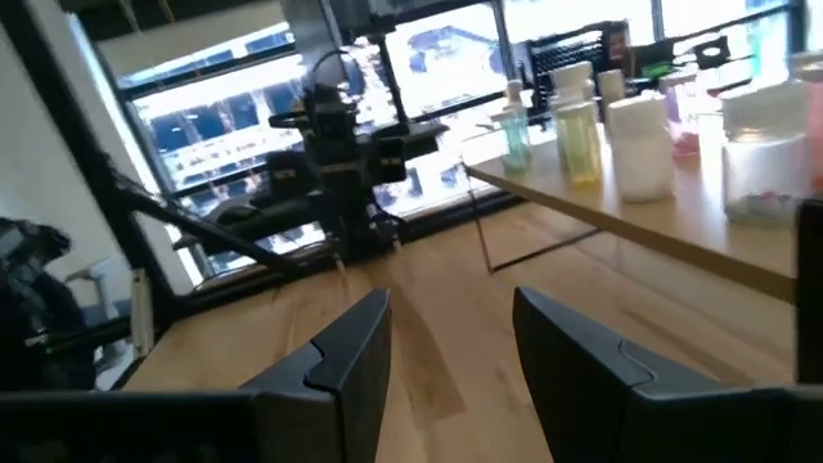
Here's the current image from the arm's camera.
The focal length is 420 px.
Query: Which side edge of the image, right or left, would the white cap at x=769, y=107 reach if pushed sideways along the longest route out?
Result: left
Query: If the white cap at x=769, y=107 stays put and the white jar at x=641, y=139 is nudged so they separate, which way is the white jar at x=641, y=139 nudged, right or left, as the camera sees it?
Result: left
